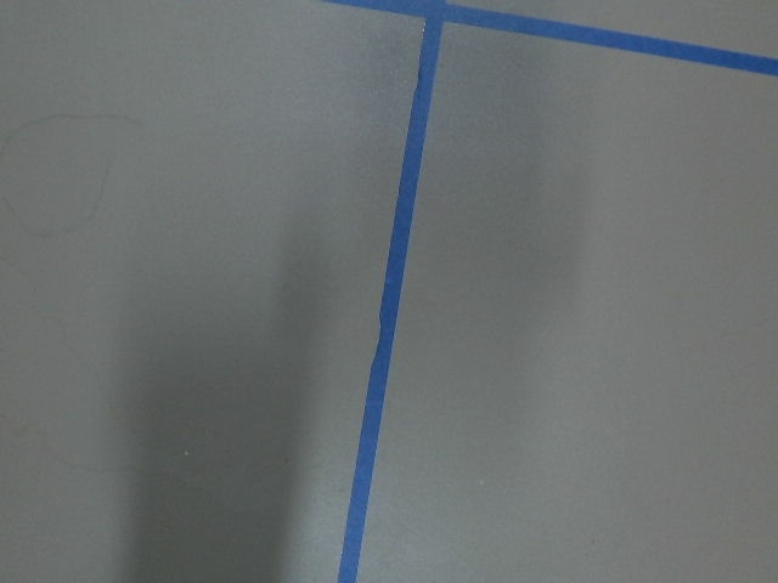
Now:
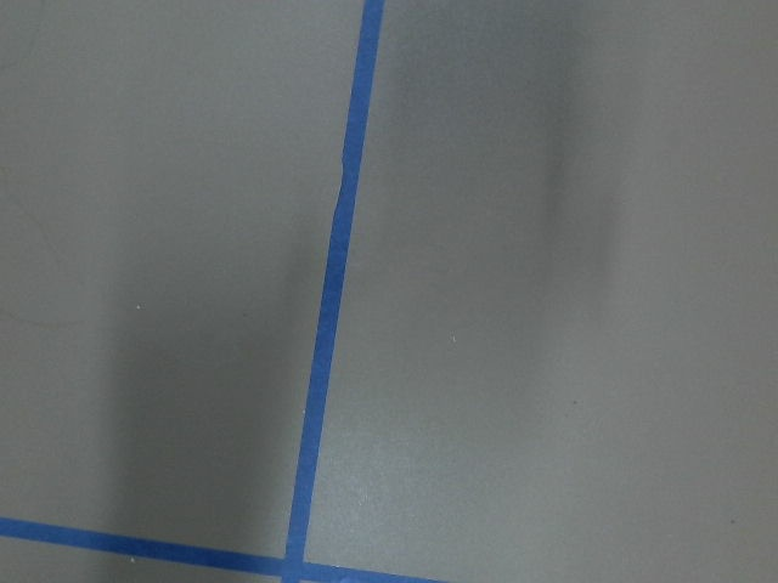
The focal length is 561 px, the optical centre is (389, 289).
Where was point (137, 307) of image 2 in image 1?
[185, 452]
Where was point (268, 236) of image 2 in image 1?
[309, 385]
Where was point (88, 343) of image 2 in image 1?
[136, 485]
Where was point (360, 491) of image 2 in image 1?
out of view
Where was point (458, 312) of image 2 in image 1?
[485, 456]
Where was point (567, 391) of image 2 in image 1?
[585, 529]
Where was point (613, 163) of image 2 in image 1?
[623, 319]
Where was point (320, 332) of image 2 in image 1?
[356, 474]
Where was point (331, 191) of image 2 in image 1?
[368, 344]
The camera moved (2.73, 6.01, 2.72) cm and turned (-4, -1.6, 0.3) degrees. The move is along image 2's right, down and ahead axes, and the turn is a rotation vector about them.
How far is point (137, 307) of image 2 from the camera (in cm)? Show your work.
Match in image 1: (185, 452)
Lens distortion: small
With the camera's turn undone = (185, 452) rotated by (4, 1.6, -0.3) degrees = (207, 410)
Disparity in y = 410 − 307 = 103 px
Pixels from centre = 410 − 289 = 121 px
Depth = (focal length × move down − pixels from centre × move ahead) / disparity = (561 × 6.01 − 121 × 2.72) / 103 = (3371.61 − 329.12) / 103 = 3042.49 / 103 = 29.5 cm
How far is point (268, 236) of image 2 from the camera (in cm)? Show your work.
Match in image 1: (309, 385)
Lens distortion: small
With the camera's turn undone = (309, 385) rotated by (4, 1.6, -0.3) degrees = (326, 345)
Disparity in y = 345 − 236 = 109 px
Pixels from centre = 345 − 289 = 56 px
Depth = (focal length × move down − pixels from centre × move ahead) / disparity = (561 × 6.01 − 56 × 2.72) / 109 = (3371.61 − 152.32) / 109 = 3219.29 / 109 = 29.5 cm
